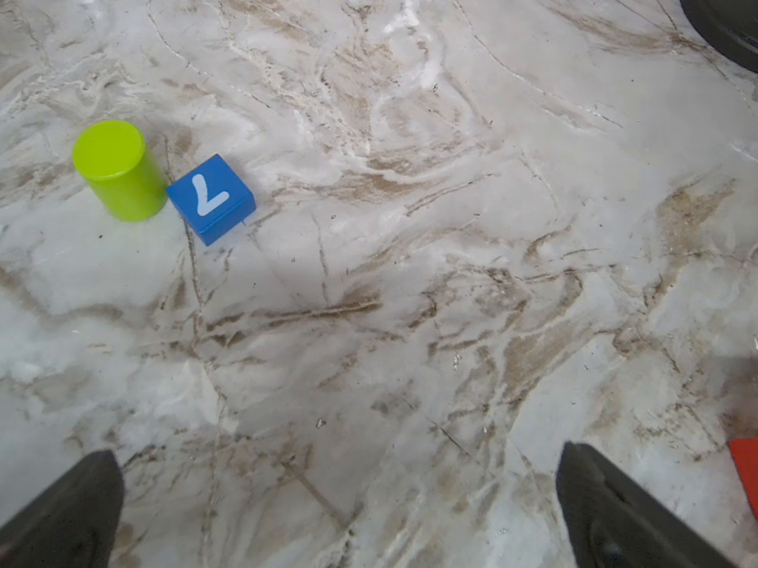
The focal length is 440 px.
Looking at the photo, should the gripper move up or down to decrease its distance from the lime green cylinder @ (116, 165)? Up.
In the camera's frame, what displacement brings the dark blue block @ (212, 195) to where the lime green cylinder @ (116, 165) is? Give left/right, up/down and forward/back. 3.4 cm to the left / 1.1 cm up / 2.2 cm back.
